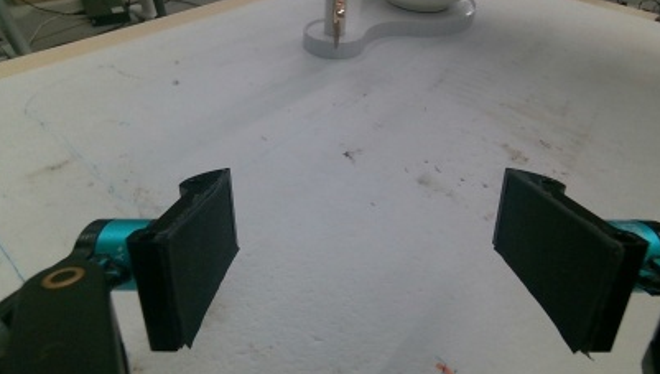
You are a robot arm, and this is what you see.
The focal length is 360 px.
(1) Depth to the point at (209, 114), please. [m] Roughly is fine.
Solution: 0.26 m
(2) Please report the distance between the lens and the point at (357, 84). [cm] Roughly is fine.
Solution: 30 cm
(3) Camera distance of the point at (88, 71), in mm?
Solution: 287 mm
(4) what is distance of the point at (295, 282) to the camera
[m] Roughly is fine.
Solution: 0.17 m
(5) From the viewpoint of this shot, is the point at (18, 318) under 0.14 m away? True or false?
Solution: true
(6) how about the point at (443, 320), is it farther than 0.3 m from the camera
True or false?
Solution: false
